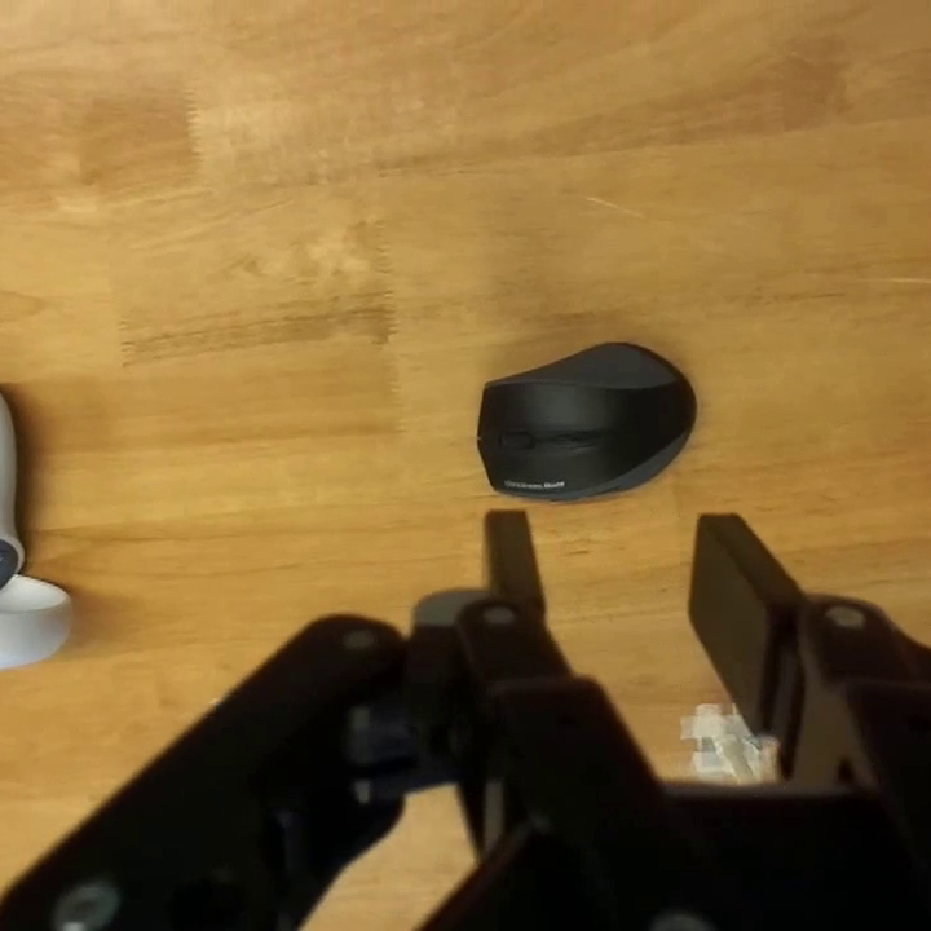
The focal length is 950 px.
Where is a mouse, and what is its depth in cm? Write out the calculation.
Position in the image: (587, 420)
Edges: (481, 461), (693, 390)
Size in the image = √((693 - 481)² + (461 - 390)²) = 224 px
Actual size ≈ 10.4 cm
Depth = focal length × actual size / size in the image = 950 × 10.4 / 224 = 44.1 cm
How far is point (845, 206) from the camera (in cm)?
44.3
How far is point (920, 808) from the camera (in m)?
0.084
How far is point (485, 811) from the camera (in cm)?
11.1
